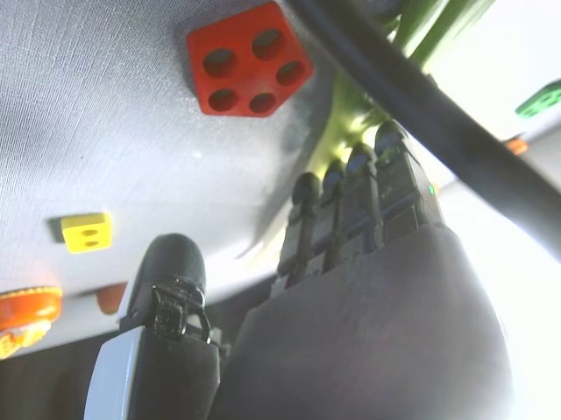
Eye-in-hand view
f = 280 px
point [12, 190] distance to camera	13.1 cm
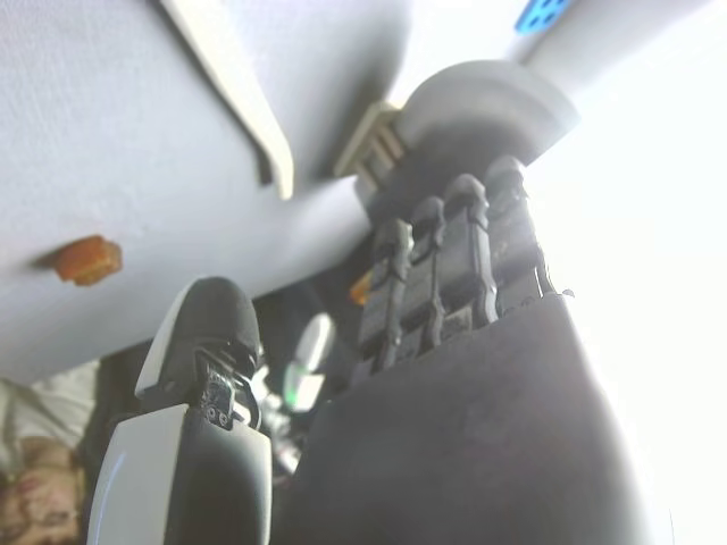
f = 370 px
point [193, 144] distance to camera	26.5 cm
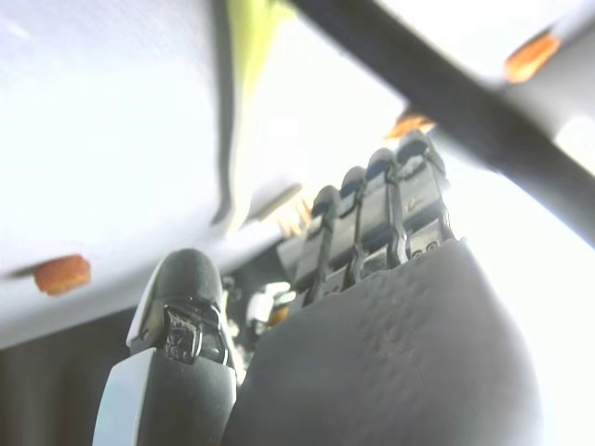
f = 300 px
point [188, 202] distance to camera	30.0 cm
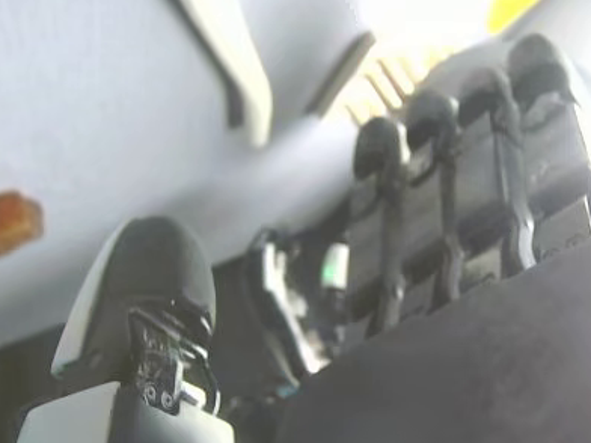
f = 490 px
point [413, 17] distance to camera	33.9 cm
